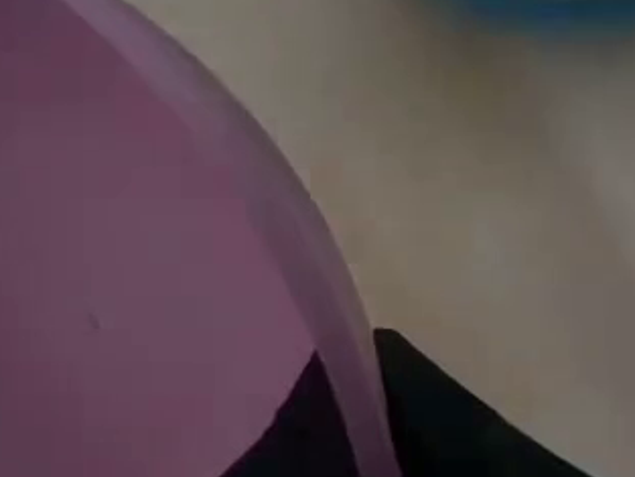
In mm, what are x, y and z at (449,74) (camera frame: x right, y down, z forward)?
(55, -68, 274)

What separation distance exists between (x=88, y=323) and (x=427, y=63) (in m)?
0.20

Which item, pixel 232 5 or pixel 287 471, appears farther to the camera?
pixel 232 5

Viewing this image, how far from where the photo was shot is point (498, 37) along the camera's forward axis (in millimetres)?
271

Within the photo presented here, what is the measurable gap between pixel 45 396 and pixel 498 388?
17.7cm

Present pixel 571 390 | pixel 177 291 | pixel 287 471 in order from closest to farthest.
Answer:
pixel 287 471 < pixel 177 291 < pixel 571 390

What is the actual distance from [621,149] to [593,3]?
61mm

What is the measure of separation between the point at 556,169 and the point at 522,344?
7.0 cm

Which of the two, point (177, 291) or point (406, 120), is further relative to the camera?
point (406, 120)

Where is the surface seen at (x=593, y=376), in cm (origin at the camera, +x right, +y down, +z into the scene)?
(10.4, 5.2, 24.7)

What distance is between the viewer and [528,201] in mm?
260

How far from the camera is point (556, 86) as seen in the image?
264 millimetres

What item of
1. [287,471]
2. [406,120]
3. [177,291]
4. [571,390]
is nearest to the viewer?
[287,471]

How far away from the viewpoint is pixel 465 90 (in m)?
0.27

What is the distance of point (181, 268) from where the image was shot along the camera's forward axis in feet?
0.38

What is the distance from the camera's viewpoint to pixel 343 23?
28.7 centimetres

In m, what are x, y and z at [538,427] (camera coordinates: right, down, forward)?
(0.084, 0.072, 0.248)

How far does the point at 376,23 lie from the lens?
28.4 centimetres

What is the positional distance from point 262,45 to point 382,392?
9.38 inches

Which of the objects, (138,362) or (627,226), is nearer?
(138,362)

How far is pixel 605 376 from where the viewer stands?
0.807ft

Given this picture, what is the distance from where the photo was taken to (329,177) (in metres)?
0.28

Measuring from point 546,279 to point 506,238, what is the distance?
0.072ft
